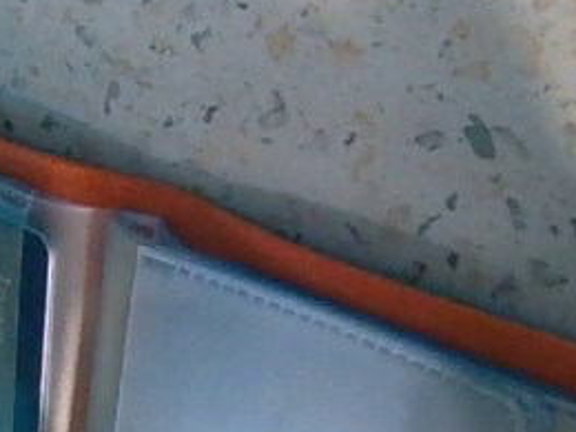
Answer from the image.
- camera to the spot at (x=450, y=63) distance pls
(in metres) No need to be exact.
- about 0.10 m
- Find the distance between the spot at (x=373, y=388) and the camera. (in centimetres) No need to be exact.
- about 10 cm
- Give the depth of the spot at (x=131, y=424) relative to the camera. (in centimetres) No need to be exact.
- about 12 cm
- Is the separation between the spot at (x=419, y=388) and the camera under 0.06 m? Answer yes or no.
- no
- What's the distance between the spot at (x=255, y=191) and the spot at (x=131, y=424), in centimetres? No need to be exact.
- about 4 cm
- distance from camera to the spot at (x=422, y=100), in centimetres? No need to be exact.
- about 10 cm
